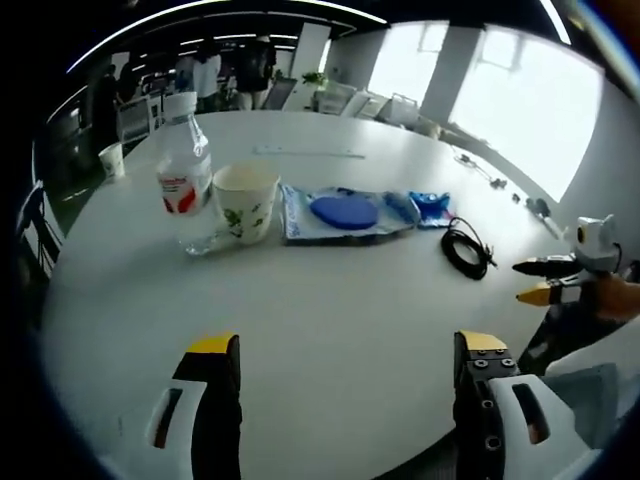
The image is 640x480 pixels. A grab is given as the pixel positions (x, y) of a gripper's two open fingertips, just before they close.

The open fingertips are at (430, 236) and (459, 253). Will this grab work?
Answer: Yes

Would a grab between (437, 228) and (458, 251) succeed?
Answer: Yes

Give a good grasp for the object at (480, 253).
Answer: [[446, 227], [461, 247]]

